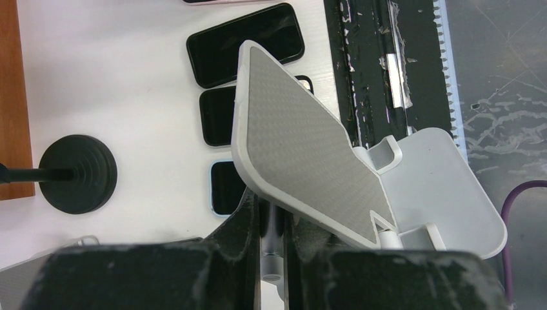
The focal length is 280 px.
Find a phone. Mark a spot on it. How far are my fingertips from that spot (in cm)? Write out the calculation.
Where the fingertips would meet: pixel (274, 191), depth ≈ 14.9 cm
Phone: pixel (268, 27), depth ≈ 36.2 cm
Ahead = object depth − fingertip depth = 36.2 − 14.9 = 21.3 cm
Right of the fingertips ≈ -1.0 cm
Down from the fingertips ≈ -18.6 cm
Total distance = √(ahead² + right² + down²) = √(21.3² + (-1.0)² + (-18.6)²) = 28.3 cm
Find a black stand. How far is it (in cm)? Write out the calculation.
Pixel: (77, 174)
Edge pixels: (47, 148), (75, 213)
Size in the image = √((75 − 47)² + (213 − 148)²) = 71 px
True size ≈ 10.1 cm
Distance = focal length × true size ÷ size in the image = 280 × 10.1 ÷ 71 = 39.8 cm
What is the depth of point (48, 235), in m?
0.405
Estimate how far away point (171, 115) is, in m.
0.385
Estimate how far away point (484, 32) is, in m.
0.339
